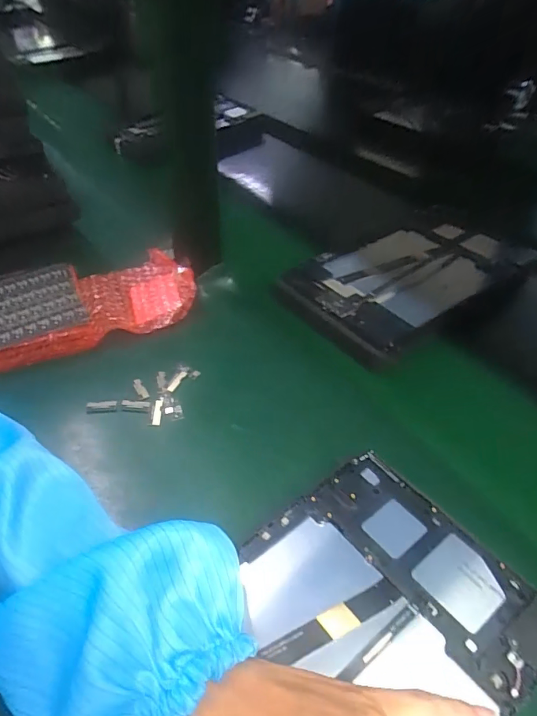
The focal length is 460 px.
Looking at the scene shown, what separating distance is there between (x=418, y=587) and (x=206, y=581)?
5.05 inches

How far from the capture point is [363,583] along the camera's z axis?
25.8 cm

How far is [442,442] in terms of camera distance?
0.37 meters

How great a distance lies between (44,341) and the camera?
414 mm

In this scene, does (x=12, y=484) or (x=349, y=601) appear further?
(x=349, y=601)

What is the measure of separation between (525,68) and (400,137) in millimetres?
212

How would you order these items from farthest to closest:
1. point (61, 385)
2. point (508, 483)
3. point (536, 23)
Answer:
point (536, 23) → point (61, 385) → point (508, 483)

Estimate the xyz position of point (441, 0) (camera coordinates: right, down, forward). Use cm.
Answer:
(36.2, -75.0, 107.6)

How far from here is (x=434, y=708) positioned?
0.634ft

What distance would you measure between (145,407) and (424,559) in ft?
0.79

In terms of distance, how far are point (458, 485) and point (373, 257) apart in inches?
10.90

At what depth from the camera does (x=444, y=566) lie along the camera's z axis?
267mm

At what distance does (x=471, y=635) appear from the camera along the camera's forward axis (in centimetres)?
24.0

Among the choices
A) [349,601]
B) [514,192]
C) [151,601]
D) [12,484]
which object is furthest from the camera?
[514,192]

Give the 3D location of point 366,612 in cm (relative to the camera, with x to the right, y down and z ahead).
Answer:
(5.4, 14.1, 24.7)

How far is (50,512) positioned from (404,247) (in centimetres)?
45.1

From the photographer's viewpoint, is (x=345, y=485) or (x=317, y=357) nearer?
(x=345, y=485)

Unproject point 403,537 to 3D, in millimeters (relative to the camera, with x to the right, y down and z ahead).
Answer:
(82, 111, 279)

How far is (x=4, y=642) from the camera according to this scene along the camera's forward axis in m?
0.19

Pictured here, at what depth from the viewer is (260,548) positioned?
0.891 feet

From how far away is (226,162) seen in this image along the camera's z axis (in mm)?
879

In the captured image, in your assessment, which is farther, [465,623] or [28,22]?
[28,22]

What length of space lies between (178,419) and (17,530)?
0.17 metres
